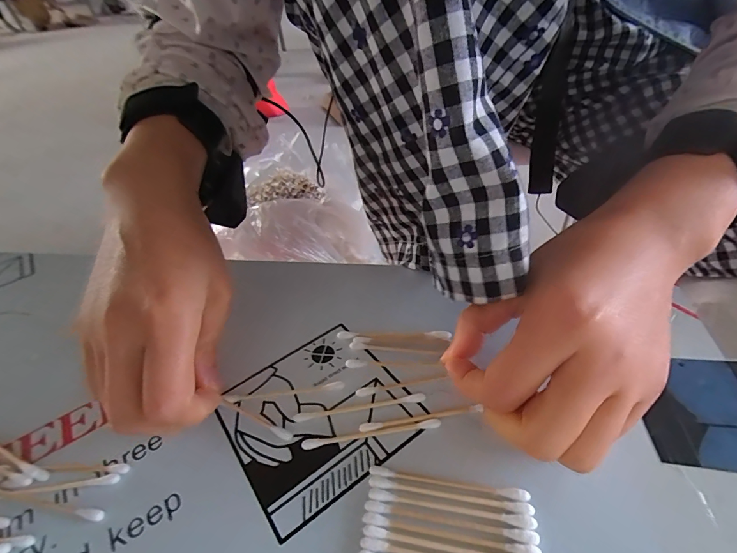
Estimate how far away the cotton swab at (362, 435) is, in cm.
19.3
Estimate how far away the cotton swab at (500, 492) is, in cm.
17.2
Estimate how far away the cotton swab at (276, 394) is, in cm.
21.5
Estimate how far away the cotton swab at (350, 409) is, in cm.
20.4
